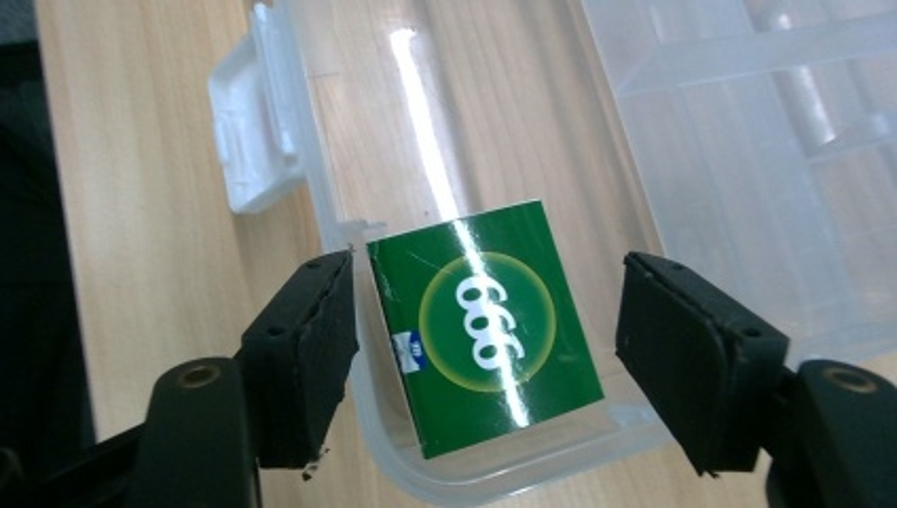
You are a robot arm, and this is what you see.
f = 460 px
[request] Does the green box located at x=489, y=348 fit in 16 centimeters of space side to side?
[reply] yes
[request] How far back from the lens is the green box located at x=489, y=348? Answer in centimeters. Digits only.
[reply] 17.6
